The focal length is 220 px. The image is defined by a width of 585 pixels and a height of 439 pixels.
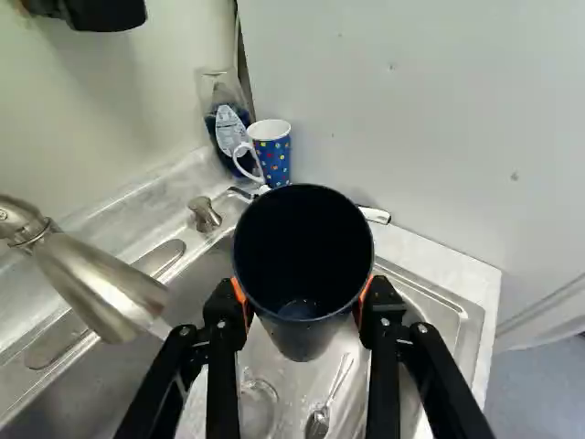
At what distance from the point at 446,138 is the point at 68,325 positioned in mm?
623

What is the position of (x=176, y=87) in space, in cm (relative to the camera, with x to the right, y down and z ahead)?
(-22.8, -25.9, 39.8)

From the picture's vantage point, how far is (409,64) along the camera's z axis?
0.916 feet

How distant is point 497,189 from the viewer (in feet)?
1.006

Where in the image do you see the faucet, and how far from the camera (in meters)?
[103, 284], 0.158 meters

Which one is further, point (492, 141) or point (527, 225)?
point (527, 225)

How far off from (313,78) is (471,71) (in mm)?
226

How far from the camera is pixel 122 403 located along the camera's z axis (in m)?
0.339

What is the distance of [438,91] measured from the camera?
0.917 feet

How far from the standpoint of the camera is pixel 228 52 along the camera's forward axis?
44.4 centimetres

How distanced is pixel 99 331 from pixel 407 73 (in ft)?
1.384

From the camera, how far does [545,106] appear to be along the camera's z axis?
0.750ft

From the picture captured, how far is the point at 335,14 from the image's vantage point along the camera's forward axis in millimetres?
293

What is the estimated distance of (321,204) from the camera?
162 mm

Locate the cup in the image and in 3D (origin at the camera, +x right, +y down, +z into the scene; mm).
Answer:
(303,263), at (3, 34, 206)

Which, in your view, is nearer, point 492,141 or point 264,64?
point 492,141

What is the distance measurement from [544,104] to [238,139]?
464 mm

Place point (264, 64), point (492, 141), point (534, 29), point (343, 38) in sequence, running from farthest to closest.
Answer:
point (264, 64) > point (343, 38) > point (492, 141) > point (534, 29)

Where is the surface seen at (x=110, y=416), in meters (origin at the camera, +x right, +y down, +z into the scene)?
(-0.293, 0.290, 0.323)
